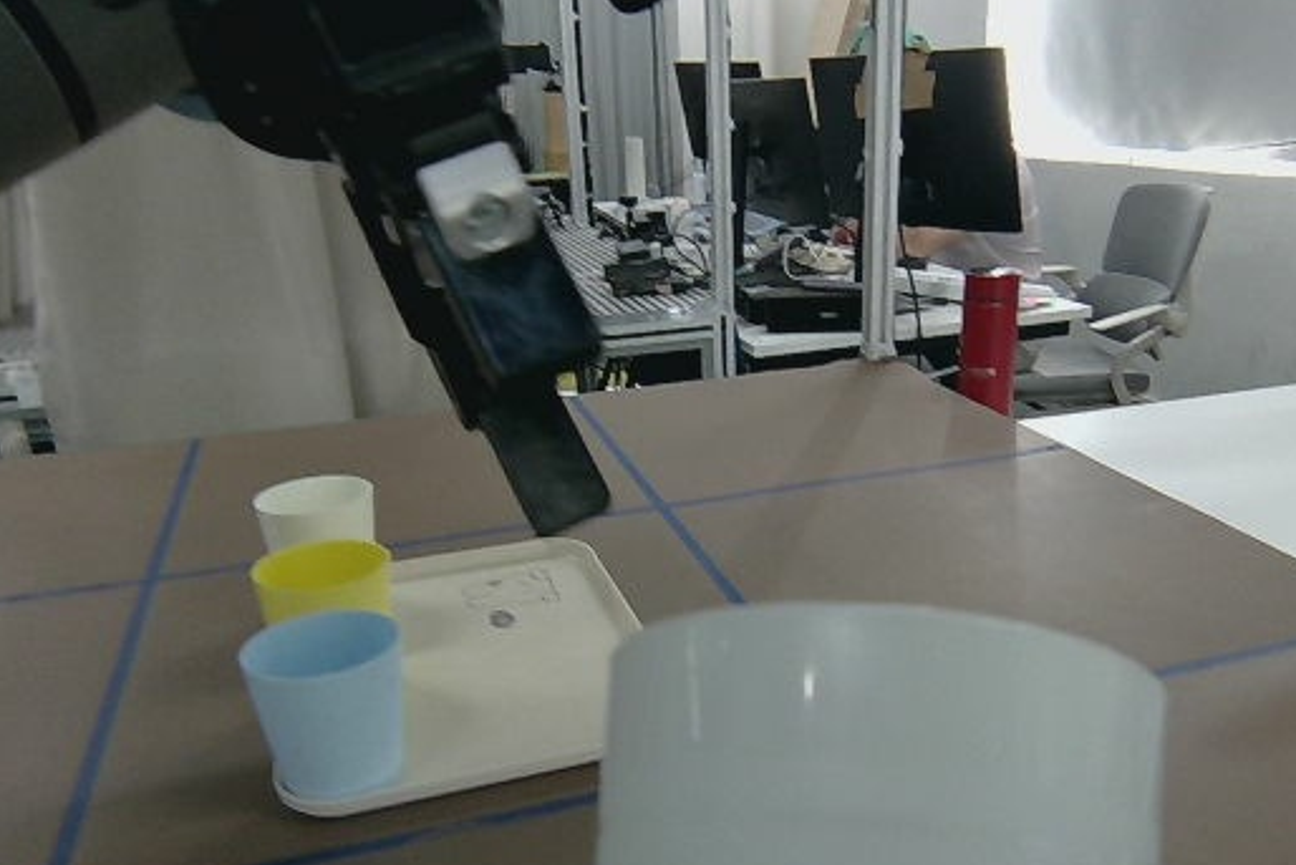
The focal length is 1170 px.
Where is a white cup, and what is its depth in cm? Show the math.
Pixel: (308, 508)
Edges: (257, 517), (372, 503)
Size in the image = √((372 - 257)² + (517 - 503)²) = 116 px
Real size ≈ 7.3 cm
Distance = focal length · real size / size in the image = 1170 · 7.3 / 116 = 73.6 cm
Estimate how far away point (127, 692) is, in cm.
71.8
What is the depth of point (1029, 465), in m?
1.065
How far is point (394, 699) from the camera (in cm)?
59.2
